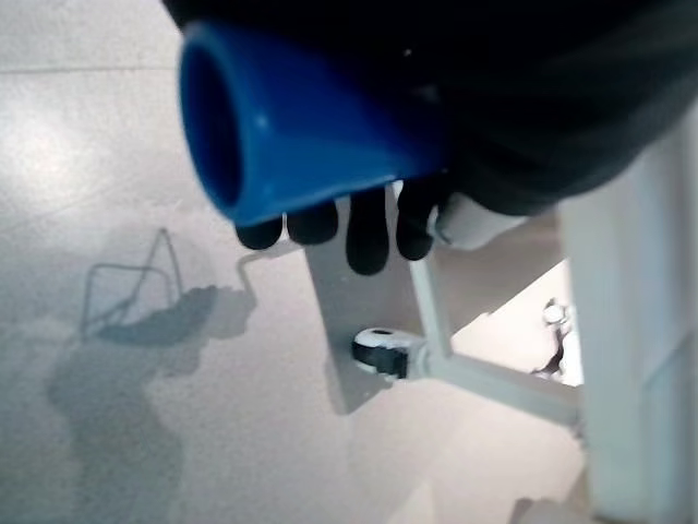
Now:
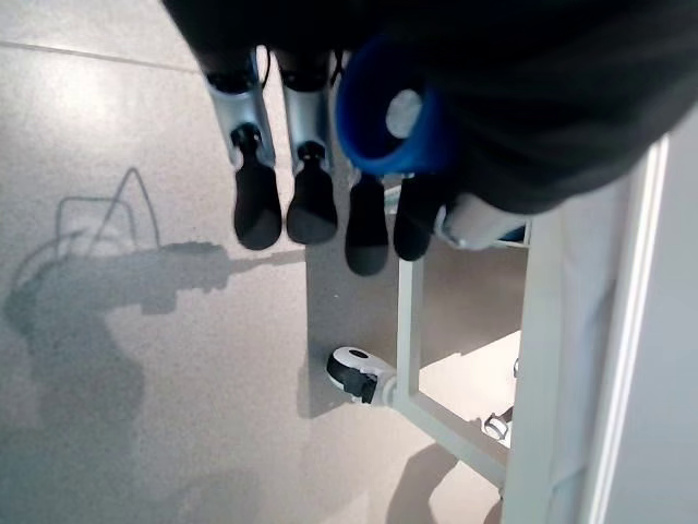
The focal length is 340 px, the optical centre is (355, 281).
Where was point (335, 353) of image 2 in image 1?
[357, 337]
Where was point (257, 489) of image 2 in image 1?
[310, 502]
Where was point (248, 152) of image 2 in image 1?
moved
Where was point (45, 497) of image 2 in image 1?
out of view
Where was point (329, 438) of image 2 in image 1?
[373, 430]
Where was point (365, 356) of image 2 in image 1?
[390, 333]
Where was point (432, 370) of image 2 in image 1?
[462, 336]
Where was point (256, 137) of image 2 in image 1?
moved
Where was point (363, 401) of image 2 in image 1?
[399, 377]
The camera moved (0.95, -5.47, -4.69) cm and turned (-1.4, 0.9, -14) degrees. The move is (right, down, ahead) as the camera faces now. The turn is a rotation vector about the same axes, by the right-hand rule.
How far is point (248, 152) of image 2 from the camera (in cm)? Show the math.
Same point in image 1: it moved, so can't triangulate
Estimated depth ≈ 11.2 cm
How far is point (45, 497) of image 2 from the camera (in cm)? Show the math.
Same point in image 1: out of view, so can't triangulate
Estimated depth ≈ 47.9 cm
